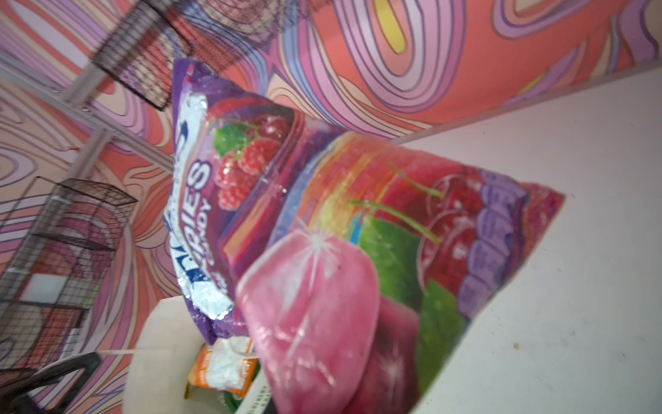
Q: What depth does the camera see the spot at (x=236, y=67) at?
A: 495 millimetres
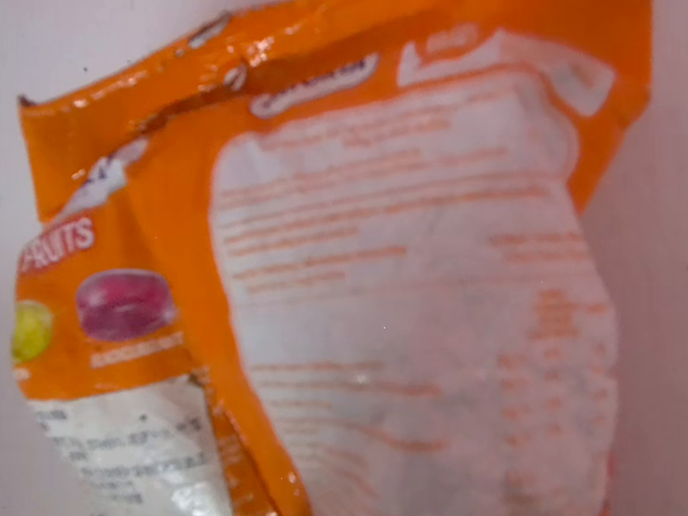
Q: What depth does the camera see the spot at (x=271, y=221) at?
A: 73 millimetres
